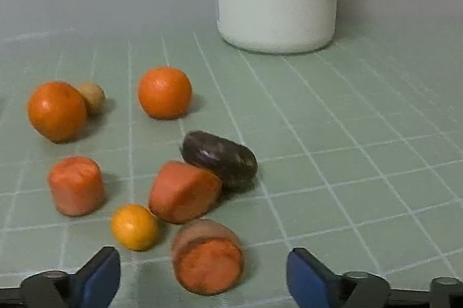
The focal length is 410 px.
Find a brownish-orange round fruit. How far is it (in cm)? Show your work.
Pixel: (56, 106)
Endpoints: (41, 134), (73, 87)
Size in the image = sqrt((73 - 41)^2 + (134 - 87)^2) = 57 px
True size ≈ 3.8 cm
Depth = focal length * true size / size in the image = 410 * 3.8 / 57 = 27.3 cm
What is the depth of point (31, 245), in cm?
19.6
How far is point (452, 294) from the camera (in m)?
0.082
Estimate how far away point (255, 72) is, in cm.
35.7
